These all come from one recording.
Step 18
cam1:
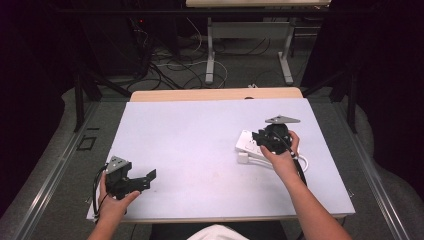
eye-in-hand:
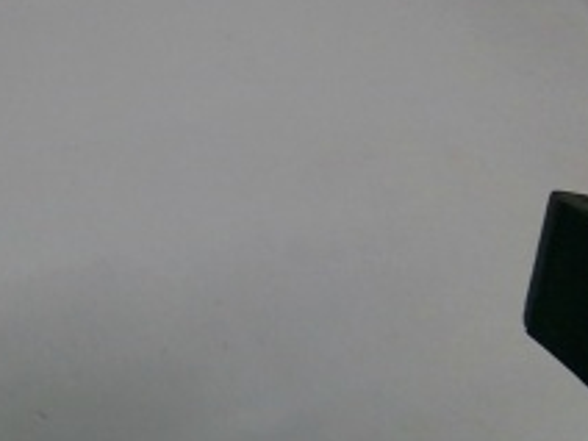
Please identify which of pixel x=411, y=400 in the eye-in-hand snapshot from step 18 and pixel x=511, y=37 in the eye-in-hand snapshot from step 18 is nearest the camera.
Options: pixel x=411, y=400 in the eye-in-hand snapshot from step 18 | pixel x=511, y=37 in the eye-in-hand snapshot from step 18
pixel x=411, y=400 in the eye-in-hand snapshot from step 18
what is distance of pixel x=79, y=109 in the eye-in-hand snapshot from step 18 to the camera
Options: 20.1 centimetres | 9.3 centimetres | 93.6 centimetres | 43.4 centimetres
20.1 centimetres
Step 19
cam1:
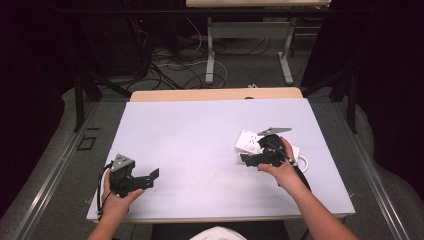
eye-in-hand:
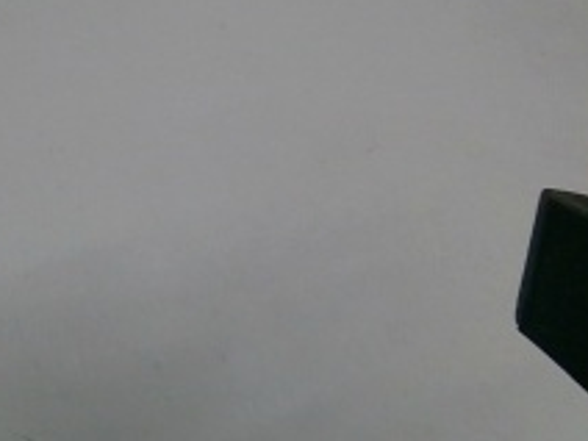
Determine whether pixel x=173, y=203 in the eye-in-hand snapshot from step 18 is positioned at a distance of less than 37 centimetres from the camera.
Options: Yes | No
Yes
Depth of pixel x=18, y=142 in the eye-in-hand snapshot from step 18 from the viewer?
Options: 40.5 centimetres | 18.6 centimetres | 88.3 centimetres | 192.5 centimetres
18.6 centimetres
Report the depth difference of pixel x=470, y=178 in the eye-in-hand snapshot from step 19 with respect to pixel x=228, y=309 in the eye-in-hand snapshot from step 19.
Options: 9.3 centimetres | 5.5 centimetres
5.5 centimetres
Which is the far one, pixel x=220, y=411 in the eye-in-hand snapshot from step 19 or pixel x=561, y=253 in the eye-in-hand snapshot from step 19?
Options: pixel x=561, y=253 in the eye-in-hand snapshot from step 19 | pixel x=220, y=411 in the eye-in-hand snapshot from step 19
pixel x=220, y=411 in the eye-in-hand snapshot from step 19
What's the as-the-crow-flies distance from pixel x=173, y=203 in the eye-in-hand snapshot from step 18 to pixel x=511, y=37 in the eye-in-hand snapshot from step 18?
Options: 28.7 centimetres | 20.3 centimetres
20.3 centimetres
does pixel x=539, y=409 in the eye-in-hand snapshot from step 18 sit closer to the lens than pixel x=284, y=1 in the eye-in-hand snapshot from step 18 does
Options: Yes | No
Yes
